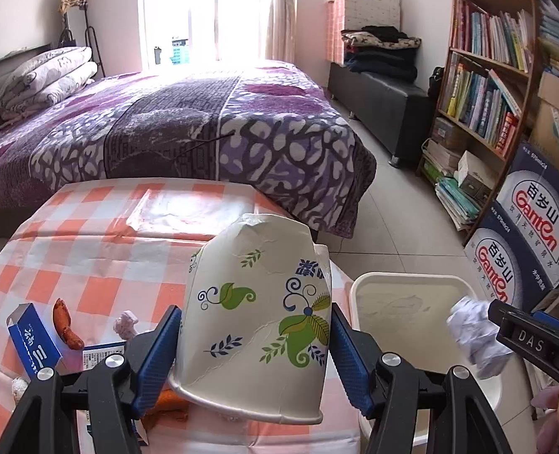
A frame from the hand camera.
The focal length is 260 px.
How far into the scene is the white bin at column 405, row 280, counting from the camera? The range from the camera to the white bin at column 405, row 280 is 32.2 cm.
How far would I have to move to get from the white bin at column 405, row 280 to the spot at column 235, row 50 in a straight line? As the crow flies, the white bin at column 405, row 280 to the spot at column 235, row 50 is 249.1 cm.
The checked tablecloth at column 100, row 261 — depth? The distance between the camera and the checked tablecloth at column 100, row 261 comes out to 28.8 cm.
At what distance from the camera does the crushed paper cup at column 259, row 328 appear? The camera sees the crushed paper cup at column 259, row 328 at a depth of 8.8 cm.
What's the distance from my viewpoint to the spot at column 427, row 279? From the lens, the spot at column 427, row 279 is about 32.3 cm away.
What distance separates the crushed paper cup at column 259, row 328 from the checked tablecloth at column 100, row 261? Taking depth into account, the crushed paper cup at column 259, row 328 and the checked tablecloth at column 100, row 261 are 31.0 cm apart.
